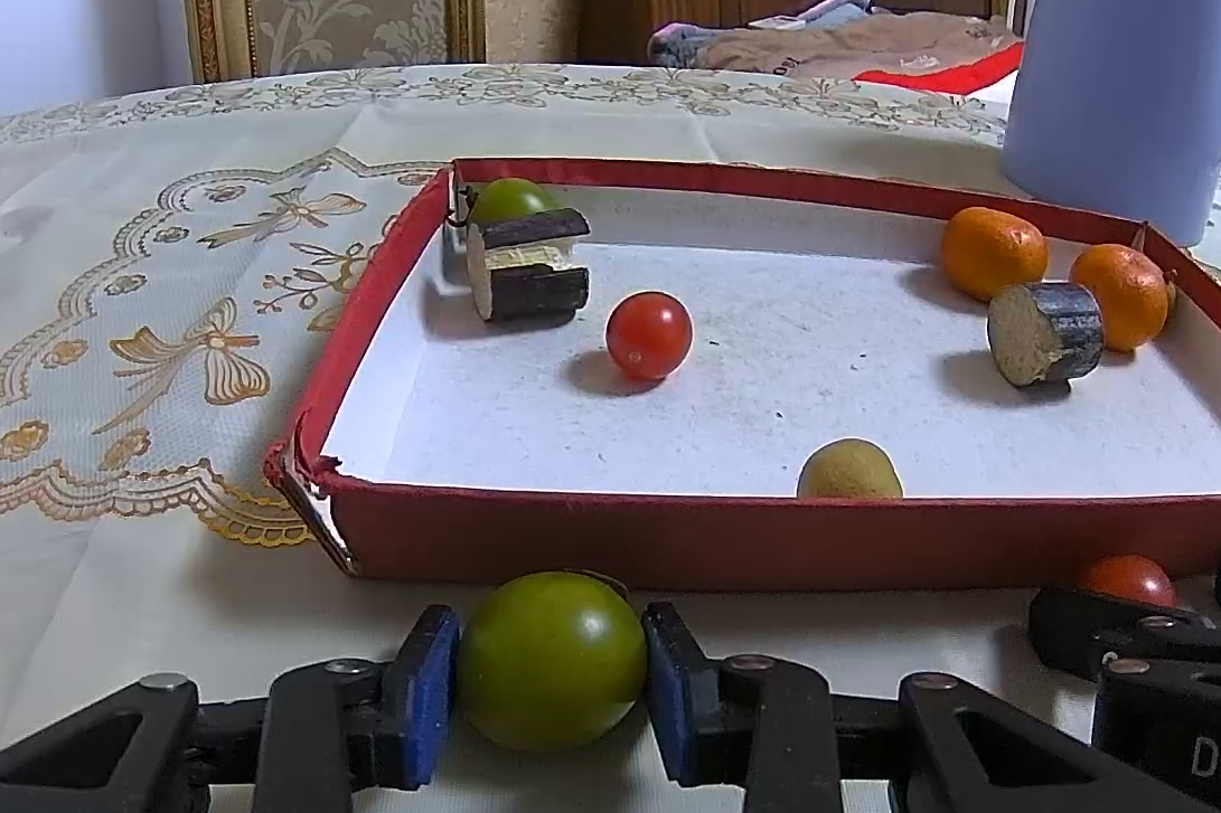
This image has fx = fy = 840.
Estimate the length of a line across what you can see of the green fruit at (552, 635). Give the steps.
Real span: about 3.1 cm
Edges: (552, 572), (552, 752)
Apparent span = 752 - 572 = 180 px
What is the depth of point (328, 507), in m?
0.167
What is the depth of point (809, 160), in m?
0.444
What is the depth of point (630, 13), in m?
1.152
